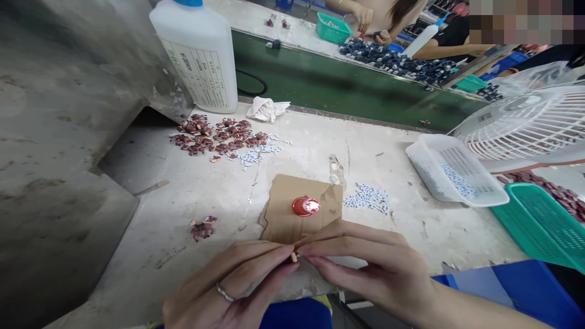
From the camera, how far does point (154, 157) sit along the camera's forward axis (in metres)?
0.21

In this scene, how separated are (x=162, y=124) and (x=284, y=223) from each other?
286 mm

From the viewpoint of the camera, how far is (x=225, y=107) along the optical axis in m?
0.25

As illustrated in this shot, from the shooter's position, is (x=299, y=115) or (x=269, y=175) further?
(x=299, y=115)

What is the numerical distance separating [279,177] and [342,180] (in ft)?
0.41

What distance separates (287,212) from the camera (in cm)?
21.6

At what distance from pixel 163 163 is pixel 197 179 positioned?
57mm

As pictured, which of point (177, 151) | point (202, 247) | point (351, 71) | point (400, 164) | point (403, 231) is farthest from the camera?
point (351, 71)

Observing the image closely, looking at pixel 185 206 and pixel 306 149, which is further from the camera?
pixel 306 149

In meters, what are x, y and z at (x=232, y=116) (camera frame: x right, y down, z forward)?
(-0.108, -0.123, 0.270)

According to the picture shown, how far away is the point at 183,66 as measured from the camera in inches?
6.95

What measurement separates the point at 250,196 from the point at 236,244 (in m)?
0.09

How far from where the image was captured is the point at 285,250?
0.13 meters

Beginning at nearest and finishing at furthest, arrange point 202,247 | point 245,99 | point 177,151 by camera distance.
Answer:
point 202,247 → point 177,151 → point 245,99

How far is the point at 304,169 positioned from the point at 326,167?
0.157ft

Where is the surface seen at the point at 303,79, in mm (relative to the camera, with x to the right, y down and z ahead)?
(41, -331, 415)

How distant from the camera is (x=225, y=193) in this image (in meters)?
0.21

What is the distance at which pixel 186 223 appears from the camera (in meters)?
0.18

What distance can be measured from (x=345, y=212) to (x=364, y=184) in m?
0.09

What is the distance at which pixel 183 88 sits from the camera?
21.6cm

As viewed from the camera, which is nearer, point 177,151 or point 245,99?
point 177,151

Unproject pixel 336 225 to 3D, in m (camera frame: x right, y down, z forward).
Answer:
(0.045, 0.077, 0.138)

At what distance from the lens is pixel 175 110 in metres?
0.21
